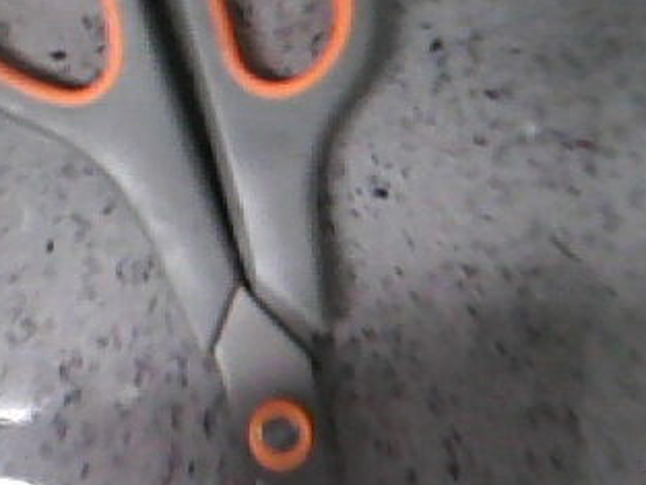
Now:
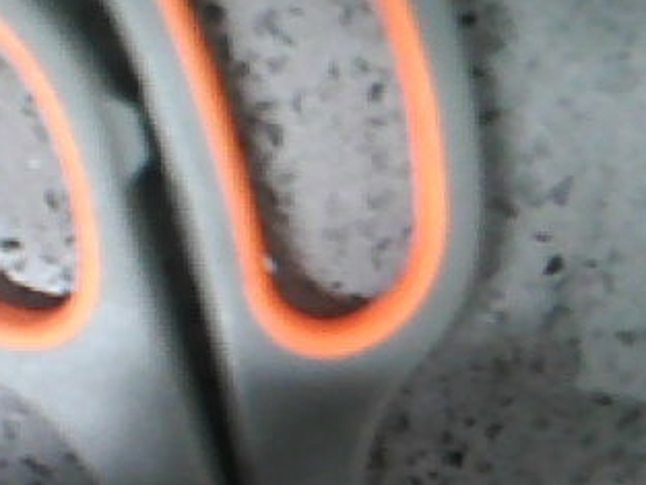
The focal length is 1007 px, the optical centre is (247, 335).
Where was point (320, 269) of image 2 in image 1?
[275, 59]
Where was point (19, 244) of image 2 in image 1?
[65, 55]
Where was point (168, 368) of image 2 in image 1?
[171, 122]
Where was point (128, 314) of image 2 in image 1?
[143, 78]
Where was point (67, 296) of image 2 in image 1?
[99, 79]
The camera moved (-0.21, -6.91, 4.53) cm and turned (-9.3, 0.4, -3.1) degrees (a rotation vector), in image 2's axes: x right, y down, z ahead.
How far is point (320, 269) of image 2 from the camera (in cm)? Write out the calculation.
Same point in image 1: (275, 59)
Lens distortion: small
Without the rotation = (275, 59) rotated by (9.3, -0.4, 3.1) degrees = (290, -125)
Disparity in y = -125 − 269 = -394 px
Pixels from centre = -125 − 335 = -460 px
Depth = (focal length × move down − pixels from centre × move ahead) ÷ disparity = (1007 × (-6.91) − (-460) × 4.53) ÷ (-394) = (-6958.37 − (-2083.8)) ÷ (-394) = -4874.57 ÷ (-394) = 12.4 cm
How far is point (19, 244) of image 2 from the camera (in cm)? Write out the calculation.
Same point in image 1: (65, 55)
Lens distortion: small
Without the rotation = (65, 55) rotated by (9.3, -0.4, 3.1) degrees = (67, -142)
Disparity in y = -142 − 244 = -386 px
Pixels from centre = -142 − 335 = -477 px
Depth = (focal length × move down − pixels from centre × move ahead) ÷ disparity = (1007 × (-6.91) − (-477) × 4.53) ÷ (-386) = (-6958.37 − (-2160.81)) ÷ (-386) = -4797.56 ÷ (-386) = 12.4 cm
